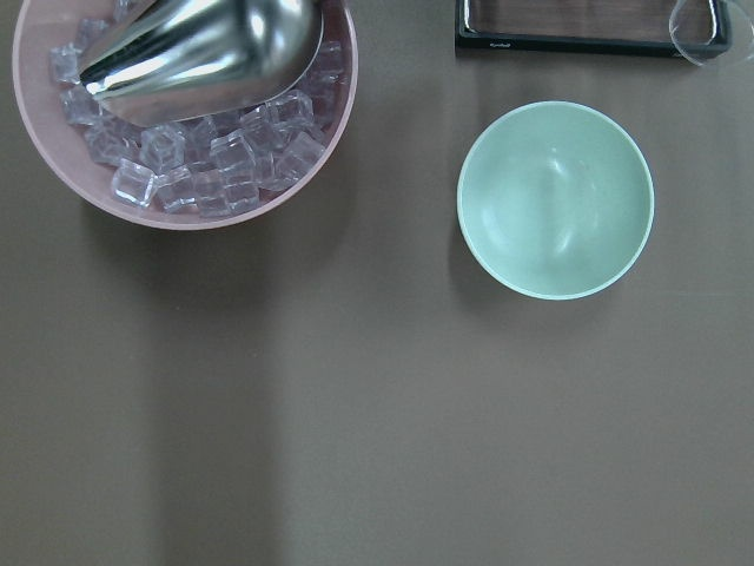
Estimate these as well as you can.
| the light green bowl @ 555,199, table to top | 5.0 cm |
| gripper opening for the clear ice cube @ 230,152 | 2.6 cm |
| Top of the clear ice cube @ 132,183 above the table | 6.3 cm |
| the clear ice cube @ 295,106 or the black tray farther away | the black tray |
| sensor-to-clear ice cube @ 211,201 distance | 36.1 cm |
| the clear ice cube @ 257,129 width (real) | 1.9 cm |
